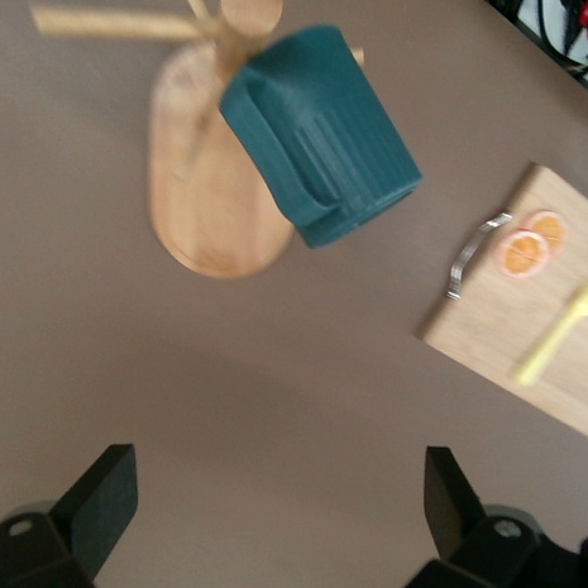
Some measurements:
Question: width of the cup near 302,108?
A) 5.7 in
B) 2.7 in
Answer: B)

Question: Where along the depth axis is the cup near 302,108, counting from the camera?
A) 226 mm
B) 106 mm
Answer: A)

